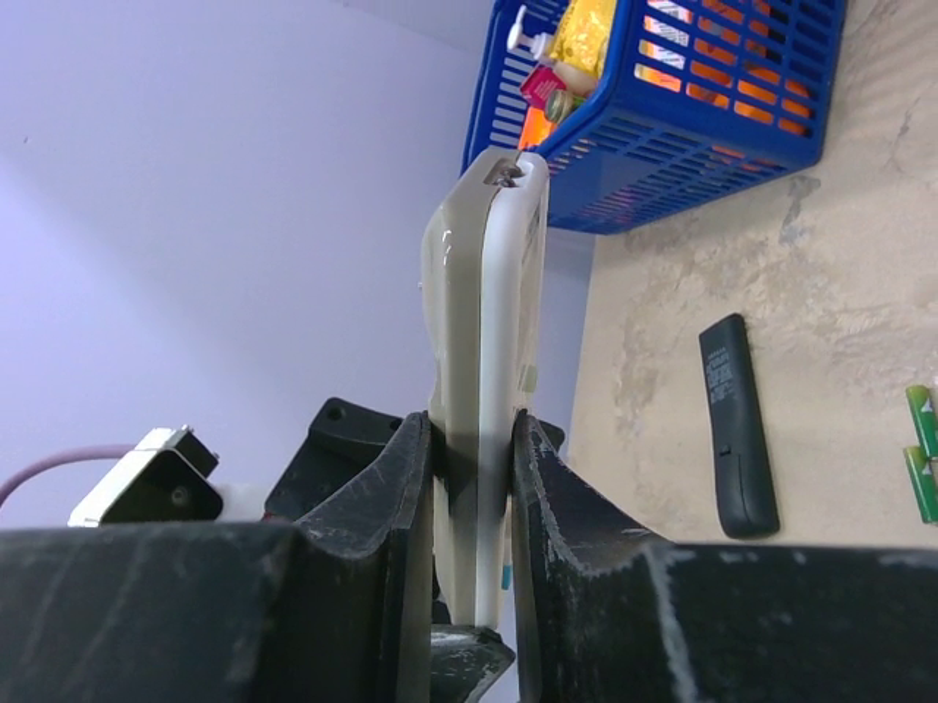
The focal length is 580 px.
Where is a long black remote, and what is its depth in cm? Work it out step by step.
Pixel: (748, 508)
Edge pixels: (713, 431), (761, 423)
Size in the image = √((761 − 713)² + (431 − 423)²) = 49 px
True size ≈ 3.8 cm
Depth = focal length × true size ÷ size in the image = 580 × 3.8 ÷ 49 = 45.0 cm
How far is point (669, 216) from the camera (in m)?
0.628
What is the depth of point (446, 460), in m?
0.112
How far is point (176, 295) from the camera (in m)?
0.665
